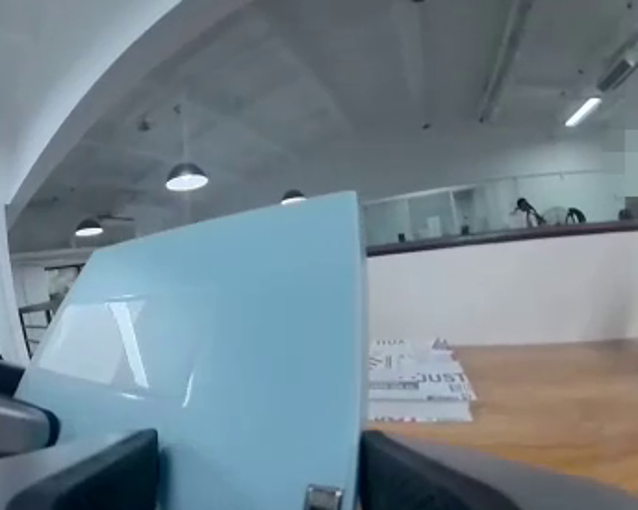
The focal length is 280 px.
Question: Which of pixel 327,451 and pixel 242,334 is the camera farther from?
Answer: pixel 242,334

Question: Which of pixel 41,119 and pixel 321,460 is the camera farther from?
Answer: pixel 41,119

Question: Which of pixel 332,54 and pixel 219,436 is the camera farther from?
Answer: pixel 332,54

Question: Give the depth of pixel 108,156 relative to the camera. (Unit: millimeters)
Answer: about 3703 mm

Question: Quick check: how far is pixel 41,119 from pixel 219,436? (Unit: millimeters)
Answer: about 2779 mm

